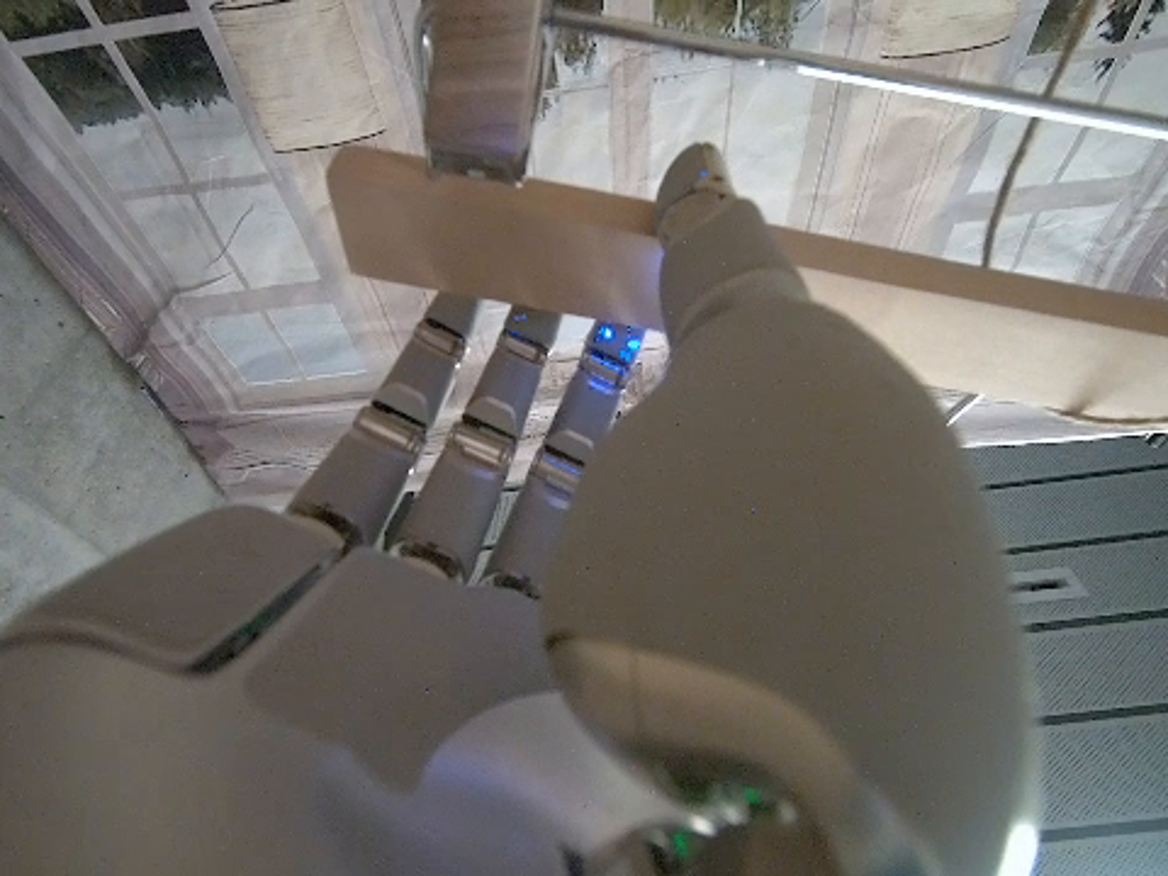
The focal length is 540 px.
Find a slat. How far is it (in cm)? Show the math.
Location: (1122, 507)
Endpoints: (1145, 473), (1152, 531)
Span in pixels = √((1152 - 1145)² + (531 - 473)²) = 58 px
Actual span ≈ 16.1 cm
Distance from the camera = focal length · actual span / span in pixels = 540 · 16.1 / 58 = 149.9 cm
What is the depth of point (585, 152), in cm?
54.2
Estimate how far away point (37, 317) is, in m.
0.644
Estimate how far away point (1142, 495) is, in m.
1.508
